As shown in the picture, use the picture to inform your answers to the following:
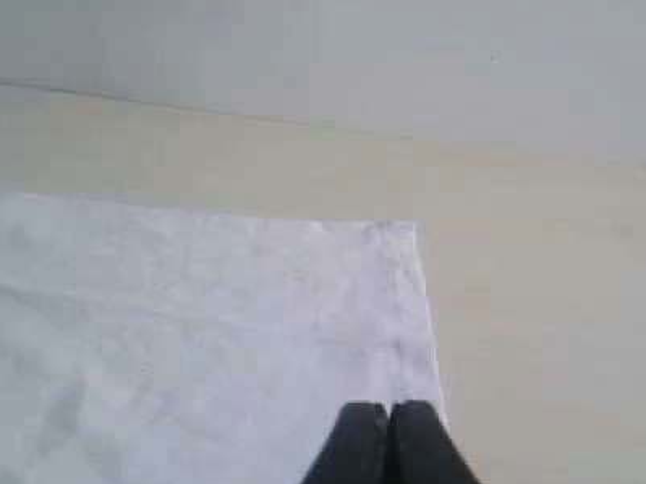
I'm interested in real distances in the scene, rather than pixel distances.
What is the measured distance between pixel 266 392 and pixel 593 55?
0.407 m

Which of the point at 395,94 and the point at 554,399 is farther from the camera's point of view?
the point at 395,94

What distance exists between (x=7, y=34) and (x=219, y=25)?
0.581 feet

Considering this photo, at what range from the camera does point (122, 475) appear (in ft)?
1.120

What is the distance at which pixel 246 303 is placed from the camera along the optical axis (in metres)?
0.446

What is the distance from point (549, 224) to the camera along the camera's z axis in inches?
21.99

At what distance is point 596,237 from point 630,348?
0.126 m

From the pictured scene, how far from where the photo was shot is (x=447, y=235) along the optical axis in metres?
0.532

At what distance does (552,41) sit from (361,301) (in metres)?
0.303

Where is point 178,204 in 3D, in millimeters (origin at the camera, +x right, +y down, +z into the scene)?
(-95, -25, 536)

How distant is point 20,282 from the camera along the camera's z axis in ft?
1.461

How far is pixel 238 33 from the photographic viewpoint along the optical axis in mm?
662

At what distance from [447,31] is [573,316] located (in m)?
0.277

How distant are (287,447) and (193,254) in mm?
162

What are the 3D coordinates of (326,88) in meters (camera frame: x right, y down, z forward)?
(0.003, -0.130, 0.675)

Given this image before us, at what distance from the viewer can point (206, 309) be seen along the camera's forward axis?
439 millimetres

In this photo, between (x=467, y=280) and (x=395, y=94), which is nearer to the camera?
(x=467, y=280)

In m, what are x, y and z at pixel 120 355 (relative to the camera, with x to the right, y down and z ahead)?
(-0.099, 0.056, 0.402)

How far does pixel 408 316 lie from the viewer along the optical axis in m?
0.448

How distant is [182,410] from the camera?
374 mm

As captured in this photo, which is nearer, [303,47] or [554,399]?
[554,399]
